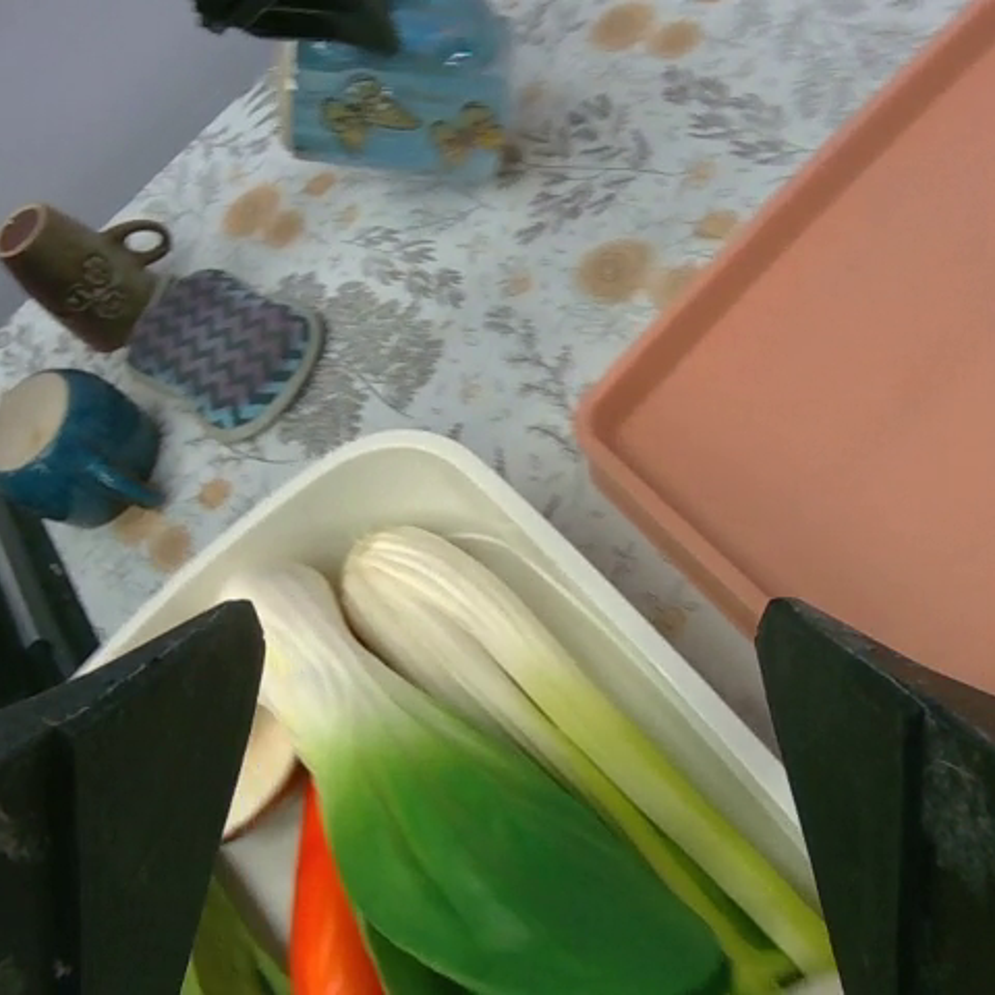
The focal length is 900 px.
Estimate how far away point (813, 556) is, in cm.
34.1
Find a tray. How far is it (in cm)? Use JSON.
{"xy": [991, 419], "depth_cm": 33.6}
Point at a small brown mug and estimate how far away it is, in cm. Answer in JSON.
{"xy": [75, 264], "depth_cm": 55.0}
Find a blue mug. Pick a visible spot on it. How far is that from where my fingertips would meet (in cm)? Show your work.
Where the fingertips would meet: pixel (509, 618), depth ≈ 14.9 cm
Blue mug: pixel (69, 440), depth ≈ 48.3 cm
Ahead = object depth - fingertip depth = 48.3 - 14.9 = 33.4 cm
Right of the fingertips ≈ -24.0 cm
Down from the fingertips ≈ -5.5 cm
Distance = √(ahead² + right² + down²) = √(33.4² + (-24.0)² + (-5.5)²) = 41.5 cm
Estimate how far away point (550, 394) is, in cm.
44.0
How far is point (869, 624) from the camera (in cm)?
32.3
